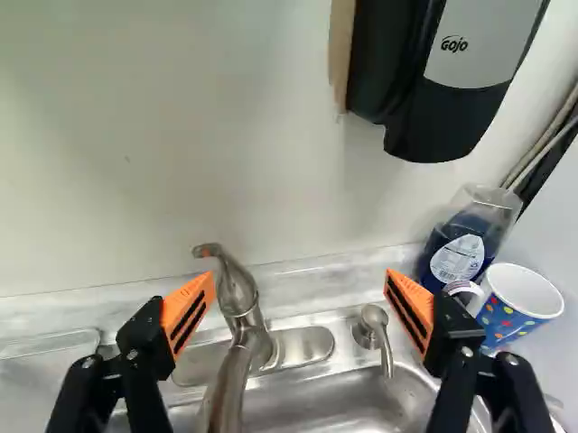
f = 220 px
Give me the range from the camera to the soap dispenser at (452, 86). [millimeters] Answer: 155
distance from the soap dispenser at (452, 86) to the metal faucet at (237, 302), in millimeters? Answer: 276
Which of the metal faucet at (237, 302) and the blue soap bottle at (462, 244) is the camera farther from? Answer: blue soap bottle
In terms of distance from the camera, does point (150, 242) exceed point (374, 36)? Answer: yep
